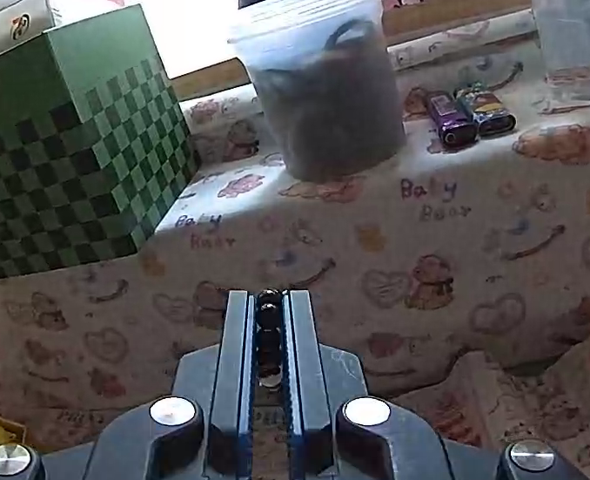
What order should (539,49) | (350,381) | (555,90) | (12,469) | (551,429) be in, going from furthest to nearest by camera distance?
(539,49)
(555,90)
(551,429)
(350,381)
(12,469)

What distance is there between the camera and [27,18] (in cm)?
26.8

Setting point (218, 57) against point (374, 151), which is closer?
point (374, 151)

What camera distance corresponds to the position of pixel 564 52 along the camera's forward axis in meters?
0.289

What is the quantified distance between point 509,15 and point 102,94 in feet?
0.946

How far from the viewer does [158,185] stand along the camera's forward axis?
0.332 meters

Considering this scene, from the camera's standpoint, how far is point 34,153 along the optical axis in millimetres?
269

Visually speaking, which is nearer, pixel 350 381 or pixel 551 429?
pixel 350 381

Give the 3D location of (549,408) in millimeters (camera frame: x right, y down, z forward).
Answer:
(149, 103, 280)

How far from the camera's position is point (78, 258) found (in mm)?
302

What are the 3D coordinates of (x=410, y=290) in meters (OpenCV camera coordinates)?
(0.067, 0.030, 0.308)

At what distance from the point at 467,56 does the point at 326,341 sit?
220 mm

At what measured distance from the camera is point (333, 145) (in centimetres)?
29.6

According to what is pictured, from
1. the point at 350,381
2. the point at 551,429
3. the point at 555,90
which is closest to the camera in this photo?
the point at 350,381

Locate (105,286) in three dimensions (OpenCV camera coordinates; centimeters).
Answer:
(-12.4, 3.3, 33.9)

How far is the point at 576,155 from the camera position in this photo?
0.838ft

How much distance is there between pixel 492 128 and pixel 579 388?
0.530 feet

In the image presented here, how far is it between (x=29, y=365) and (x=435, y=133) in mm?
359

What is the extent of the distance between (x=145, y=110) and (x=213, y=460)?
295 mm

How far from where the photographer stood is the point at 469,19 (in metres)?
0.369

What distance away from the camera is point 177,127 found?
377mm

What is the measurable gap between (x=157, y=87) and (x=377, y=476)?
0.332m

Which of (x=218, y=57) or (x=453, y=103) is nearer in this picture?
(x=453, y=103)
